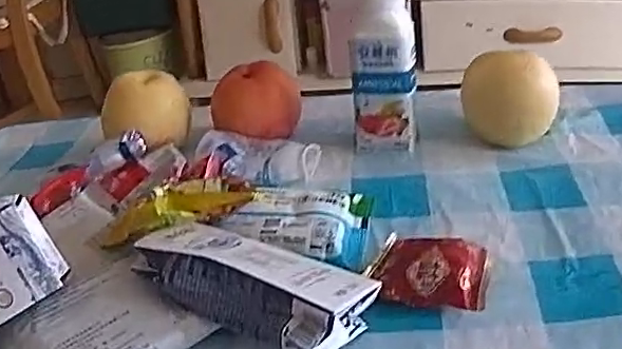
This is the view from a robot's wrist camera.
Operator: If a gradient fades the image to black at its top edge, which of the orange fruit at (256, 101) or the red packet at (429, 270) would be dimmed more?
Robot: The orange fruit
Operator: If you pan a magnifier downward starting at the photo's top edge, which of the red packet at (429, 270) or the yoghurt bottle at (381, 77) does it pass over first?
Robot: The yoghurt bottle
